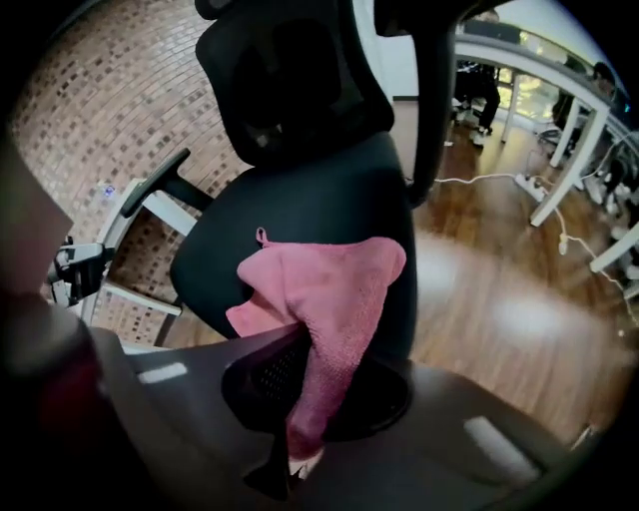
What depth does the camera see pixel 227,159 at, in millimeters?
Roughly 961 mm

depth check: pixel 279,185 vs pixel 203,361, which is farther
Pixel 279,185

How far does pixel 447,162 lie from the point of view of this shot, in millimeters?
Roughly 753 mm

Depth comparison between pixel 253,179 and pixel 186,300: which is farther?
Pixel 253,179

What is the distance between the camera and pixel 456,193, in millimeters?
Roughly 644 mm

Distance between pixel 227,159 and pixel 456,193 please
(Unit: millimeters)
Roughly 1575 mm

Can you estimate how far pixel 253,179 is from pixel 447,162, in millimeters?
Roughly 1190 mm

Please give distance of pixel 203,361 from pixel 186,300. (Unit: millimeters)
Roughly 278 mm

